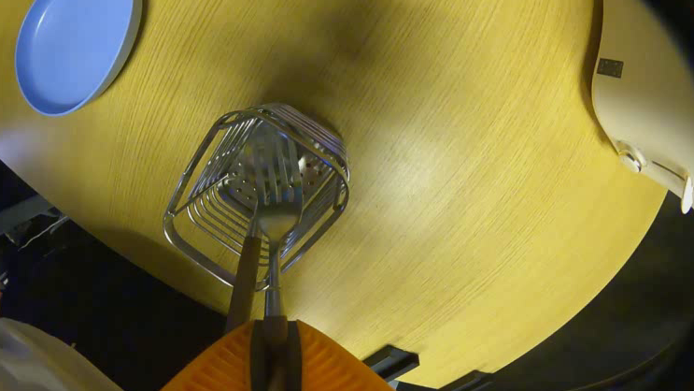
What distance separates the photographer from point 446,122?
0.701 ft

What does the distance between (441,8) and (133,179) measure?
0.322 metres

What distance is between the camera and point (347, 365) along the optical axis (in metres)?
0.096

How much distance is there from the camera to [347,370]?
0.092m

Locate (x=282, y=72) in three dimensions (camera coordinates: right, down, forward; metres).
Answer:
(-0.043, -0.104, 0.205)

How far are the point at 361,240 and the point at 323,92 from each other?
0.139m

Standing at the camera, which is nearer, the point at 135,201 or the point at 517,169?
the point at 517,169

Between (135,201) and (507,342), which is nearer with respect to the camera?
(135,201)

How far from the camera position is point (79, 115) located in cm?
21.6

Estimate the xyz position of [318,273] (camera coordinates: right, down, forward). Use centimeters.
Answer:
(-2.4, 8.1, 27.0)

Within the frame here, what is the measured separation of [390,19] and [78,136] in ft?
1.063

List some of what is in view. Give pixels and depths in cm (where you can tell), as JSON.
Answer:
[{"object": "blue plate", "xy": [77, 36], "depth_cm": 17.3}, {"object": "wire holder", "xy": [258, 195]}]

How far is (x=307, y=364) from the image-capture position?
0.096m

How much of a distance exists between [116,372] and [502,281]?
0.396 m

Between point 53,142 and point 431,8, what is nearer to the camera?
point 431,8

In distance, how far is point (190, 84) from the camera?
0.208 m

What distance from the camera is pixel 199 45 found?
0.640ft

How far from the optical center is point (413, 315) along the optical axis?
28.7cm
